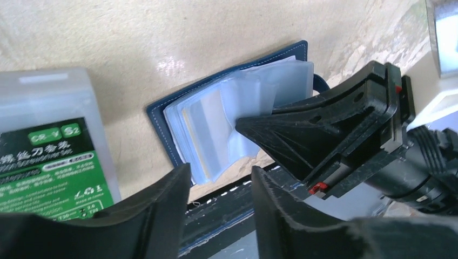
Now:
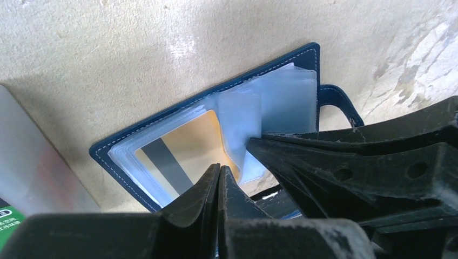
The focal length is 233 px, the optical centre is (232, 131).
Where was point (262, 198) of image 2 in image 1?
[243, 183]
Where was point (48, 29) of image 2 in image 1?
[106, 27]
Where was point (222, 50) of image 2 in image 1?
[219, 52]
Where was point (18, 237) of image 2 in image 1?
on the gripper
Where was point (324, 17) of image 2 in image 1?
[286, 34]
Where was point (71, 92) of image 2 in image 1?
[111, 76]
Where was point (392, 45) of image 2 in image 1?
[332, 58]
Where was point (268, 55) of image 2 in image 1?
[250, 58]
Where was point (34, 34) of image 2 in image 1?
[96, 29]
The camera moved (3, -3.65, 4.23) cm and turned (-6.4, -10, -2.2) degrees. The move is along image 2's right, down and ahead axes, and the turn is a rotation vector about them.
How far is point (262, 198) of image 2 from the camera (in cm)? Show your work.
Match in image 1: (243, 183)
Lens distortion: small
Corrected for the turn = (243, 183) rotated by (6.4, 10, 2.2) degrees = (282, 158)
Shift in y = 158 - 198 = -40 px
Pixels from centre = 158 - 131 = 27 px
Depth = (focal length * move down - pixels from centre * move ahead) / shift = (233 * (-3.65) - 27 * 4.23) / (-40) = (-850.45 - 114.21) / (-40) = -964.66 / (-40) = 24.1 cm
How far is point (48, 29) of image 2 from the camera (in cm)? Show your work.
Match in image 1: (106, 27)
Lens distortion: small
Corrected for the turn = (106, 27) rotated by (6.4, 10, 2.2) degrees = (153, -1)
Shift in x = 153 - 48 = 105 px
Pixels from centre = 153 - 232 = -79 px
Depth = (focal length * move right - pixels from centre * move ahead) / shift = (233 * 3 - (-79) * 4.23) / 105 = (699 - (-334.17)) / 105 = 1033.17 / 105 = 9.8 cm
